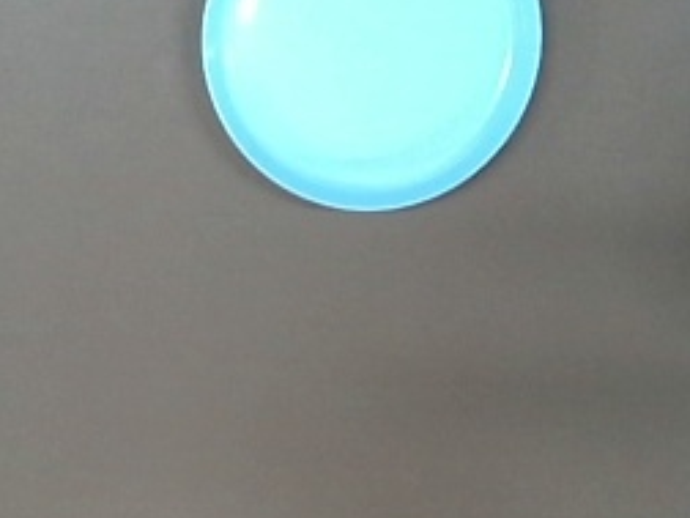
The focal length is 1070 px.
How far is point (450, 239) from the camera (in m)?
0.62
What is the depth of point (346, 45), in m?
0.59
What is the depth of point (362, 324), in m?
0.64
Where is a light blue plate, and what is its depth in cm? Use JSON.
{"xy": [376, 15], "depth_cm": 59.0}
